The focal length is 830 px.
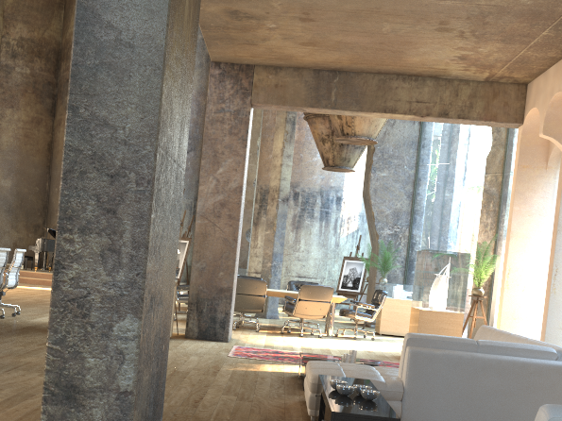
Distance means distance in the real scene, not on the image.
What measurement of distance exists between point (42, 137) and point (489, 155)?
615 inches

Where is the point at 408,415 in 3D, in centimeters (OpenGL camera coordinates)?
(94, -151, -609)

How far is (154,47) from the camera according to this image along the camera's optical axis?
391 cm

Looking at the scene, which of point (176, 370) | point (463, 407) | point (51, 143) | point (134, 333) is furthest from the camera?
point (51, 143)

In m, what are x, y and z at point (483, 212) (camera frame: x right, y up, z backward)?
(3.75, -0.08, -16.02)

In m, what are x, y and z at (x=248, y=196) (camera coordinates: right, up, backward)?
(-0.72, 0.29, -18.56)

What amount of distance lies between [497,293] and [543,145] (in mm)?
11440

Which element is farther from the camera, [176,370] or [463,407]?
[176,370]

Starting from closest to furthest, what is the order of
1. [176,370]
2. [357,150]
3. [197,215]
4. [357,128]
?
[176,370] < [197,215] < [357,128] < [357,150]

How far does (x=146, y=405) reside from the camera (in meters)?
4.20

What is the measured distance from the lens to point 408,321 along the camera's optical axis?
625 inches

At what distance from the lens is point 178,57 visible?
4337 millimetres

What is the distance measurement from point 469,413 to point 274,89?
21.6 ft

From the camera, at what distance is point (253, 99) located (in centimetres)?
1166

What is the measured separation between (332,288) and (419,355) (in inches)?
300

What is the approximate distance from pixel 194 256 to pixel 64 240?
25.2ft

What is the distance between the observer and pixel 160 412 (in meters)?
4.76

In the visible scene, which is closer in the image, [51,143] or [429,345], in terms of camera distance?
[429,345]

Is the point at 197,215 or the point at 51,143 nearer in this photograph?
the point at 197,215

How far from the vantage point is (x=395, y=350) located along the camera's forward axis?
12872 mm

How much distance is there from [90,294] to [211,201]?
7764 mm

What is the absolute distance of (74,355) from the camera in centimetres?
381

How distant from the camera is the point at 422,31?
961 centimetres
